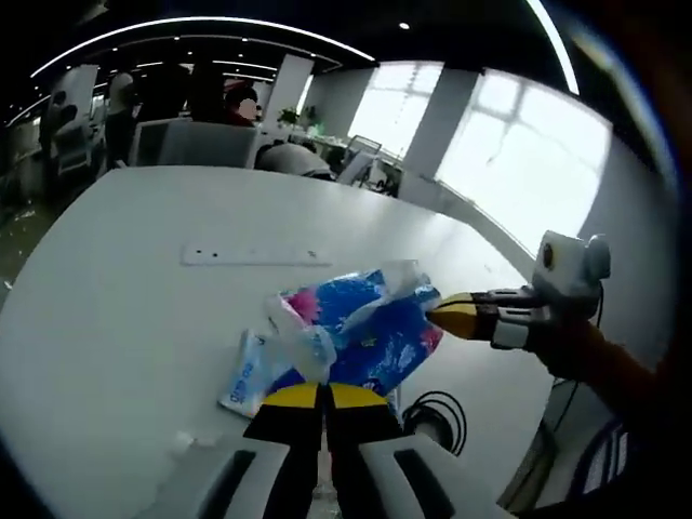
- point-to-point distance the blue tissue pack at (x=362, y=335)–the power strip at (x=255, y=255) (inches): 12.4
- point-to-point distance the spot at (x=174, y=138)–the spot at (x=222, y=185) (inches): 23.4
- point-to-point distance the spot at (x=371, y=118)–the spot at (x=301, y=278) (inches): 164.1
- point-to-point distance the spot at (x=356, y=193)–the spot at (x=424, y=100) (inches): 113.6
